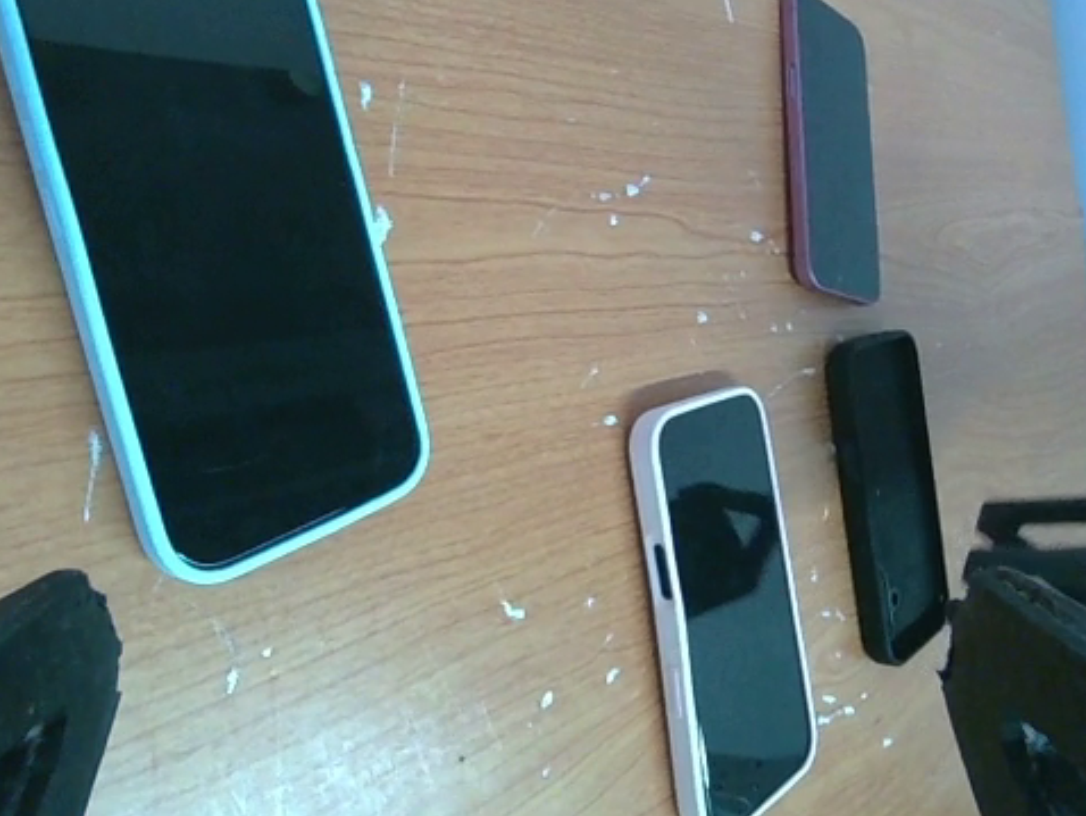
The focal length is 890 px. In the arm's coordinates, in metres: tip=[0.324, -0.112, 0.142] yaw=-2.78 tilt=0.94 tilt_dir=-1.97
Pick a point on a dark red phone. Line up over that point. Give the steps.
Dark red phone: at (832, 146)
Where the gripper would land: (103, 548)
Offset right in the picture ≈ 0.313 m
Offset up in the picture ≈ 0.168 m
Picture right, in the arm's axes = (cos(yaw), sin(yaw)) = (cos(-2.78), sin(-2.78)) = (-0.935, -0.354)
Picture up, in the arm's axes = (-sin(yaw), cos(yaw)) = (0.354, -0.935)
Move = offset right × picture right + offset up × picture up = 0.313 × (-0.935, -0.354) + 0.168 × (0.354, -0.935) = (-0.233, -0.268) m
Goal = tip + move = (0.324, -0.112) + (-0.233, -0.268) = (0.091, -0.380) m
Length of the move = √((-0.233)² + (-0.268)²) = 0.355 m
Lined up to begin with (within 0.02 m)? 0.355 ≥ 0.02, so no
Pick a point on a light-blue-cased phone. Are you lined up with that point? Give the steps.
Light-blue-cased phone: at (210, 230)
Where the gripper would land: (103, 548)
Offset right in the picture ≈ 0.014 m
Offset up in the picture ≈ 0.072 m
Picture right, in the arm's axes = (cos(yaw), sin(yaw)) = (cos(-2.78), sin(-2.78)) = (-0.935, -0.354)
Picture up, in the arm's axes = (-sin(yaw), cos(yaw)) = (0.354, -0.935)
Move = offset right × picture right + offset up × picture up = 0.014 × (-0.935, -0.354) + 0.072 × (0.354, -0.935) = (0.012, -0.072) m
Goal = tip + move = (0.324, -0.112) + (0.012, -0.072) = (0.336, -0.184) m
Length of the move = √(0.012² + (-0.072)²) = 0.073 m
Lined up (within 0.02 m)? 0.073 ≥ 0.02, so no
